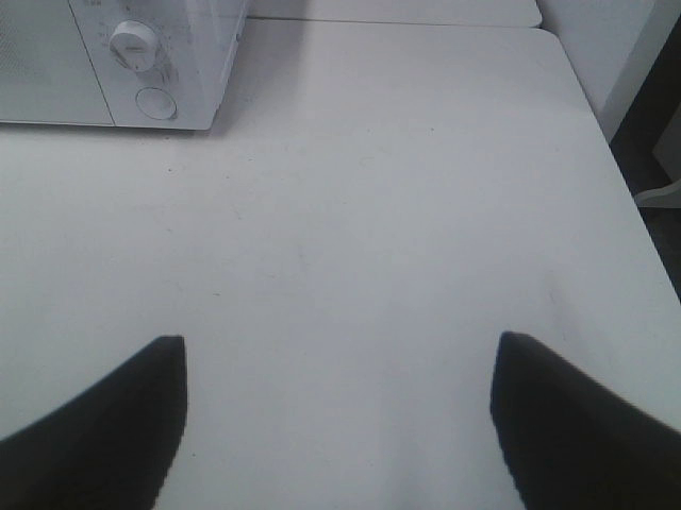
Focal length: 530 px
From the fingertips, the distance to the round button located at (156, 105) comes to forty-four centimetres.
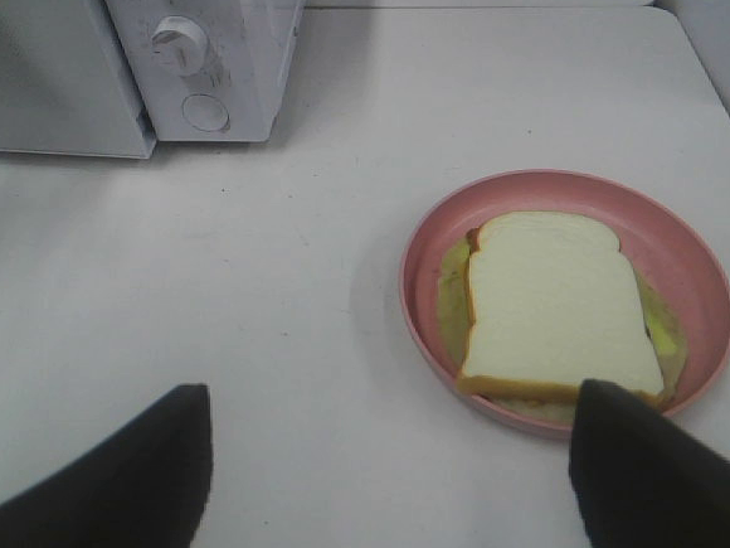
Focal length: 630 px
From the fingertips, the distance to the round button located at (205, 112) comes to forty-three centimetres.
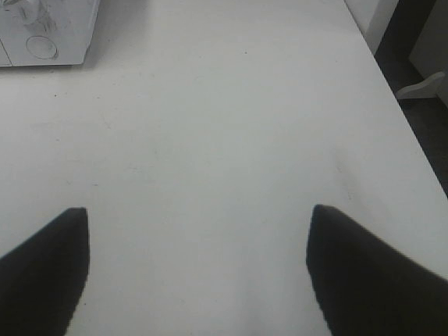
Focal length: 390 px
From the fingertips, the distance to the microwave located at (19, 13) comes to forty-one centimetres.
